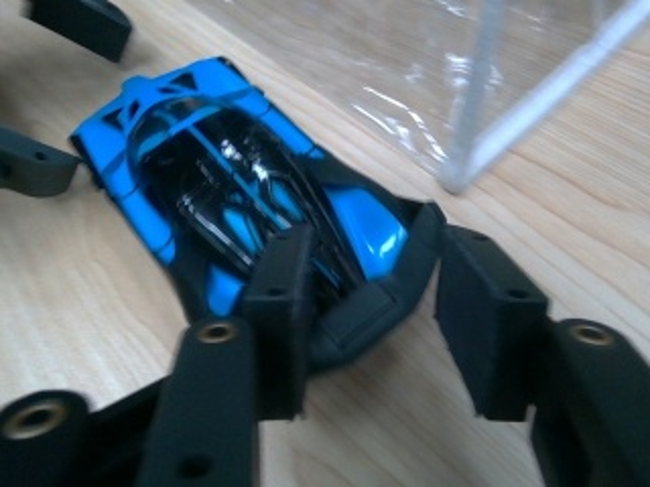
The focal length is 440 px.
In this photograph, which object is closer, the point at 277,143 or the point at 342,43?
the point at 277,143

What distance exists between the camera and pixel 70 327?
0.144 metres

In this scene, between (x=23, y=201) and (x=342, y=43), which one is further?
(x=342, y=43)

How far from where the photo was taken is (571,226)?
14.5 cm

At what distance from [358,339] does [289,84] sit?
0.478 feet

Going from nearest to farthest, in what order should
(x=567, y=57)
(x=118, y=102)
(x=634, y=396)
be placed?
(x=634, y=396), (x=118, y=102), (x=567, y=57)

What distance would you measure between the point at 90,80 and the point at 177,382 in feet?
0.677

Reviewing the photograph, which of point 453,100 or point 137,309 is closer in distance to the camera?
point 137,309

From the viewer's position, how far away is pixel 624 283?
13.3cm

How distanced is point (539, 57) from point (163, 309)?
0.606 ft

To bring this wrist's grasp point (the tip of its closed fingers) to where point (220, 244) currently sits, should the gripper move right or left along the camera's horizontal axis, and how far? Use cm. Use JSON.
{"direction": "left", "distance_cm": 4.0}

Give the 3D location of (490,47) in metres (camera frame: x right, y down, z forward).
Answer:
(0.044, -0.052, 0.116)

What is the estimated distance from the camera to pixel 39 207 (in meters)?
0.174

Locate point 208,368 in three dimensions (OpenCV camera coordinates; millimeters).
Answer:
(-16, 17, 62)

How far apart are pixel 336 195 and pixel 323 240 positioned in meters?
0.017

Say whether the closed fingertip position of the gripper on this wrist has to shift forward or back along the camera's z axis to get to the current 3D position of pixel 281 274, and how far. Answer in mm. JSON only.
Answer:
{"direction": "back", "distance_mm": 34}

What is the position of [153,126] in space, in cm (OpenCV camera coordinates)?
(-5.8, -3.9, 15.0)

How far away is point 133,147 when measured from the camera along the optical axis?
0.146 metres

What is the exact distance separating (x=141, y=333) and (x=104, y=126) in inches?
2.92

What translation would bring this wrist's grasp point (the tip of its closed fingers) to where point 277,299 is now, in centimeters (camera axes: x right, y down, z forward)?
(-1.8, 0.2, -4.2)

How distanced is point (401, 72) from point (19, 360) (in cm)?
18.1

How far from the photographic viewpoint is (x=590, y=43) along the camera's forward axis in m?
0.192

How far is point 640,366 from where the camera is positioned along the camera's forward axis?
0.061 metres

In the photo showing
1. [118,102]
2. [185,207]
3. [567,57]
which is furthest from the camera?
[567,57]

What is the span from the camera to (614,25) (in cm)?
19.5

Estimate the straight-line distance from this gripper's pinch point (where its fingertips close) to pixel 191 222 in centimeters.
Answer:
5.5

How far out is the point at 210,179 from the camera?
0.142 metres
